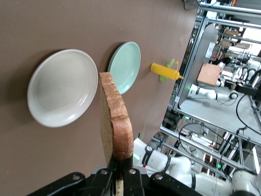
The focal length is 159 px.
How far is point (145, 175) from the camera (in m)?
0.12
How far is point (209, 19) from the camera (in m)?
1.80
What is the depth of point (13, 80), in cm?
29.7
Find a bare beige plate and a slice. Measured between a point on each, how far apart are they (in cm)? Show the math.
Bare beige plate: pixel (61, 87), depth ≈ 39.0 cm
Slice: pixel (116, 122), depth ≈ 13.7 cm
Gap across the image ≈ 16.9 cm
Depth gap = 39.0 - 13.7 = 25.3 cm
Straight-line distance = √(gap across the image² + depth gap²) = √(16.9² + 25.3²) = 30.4 cm
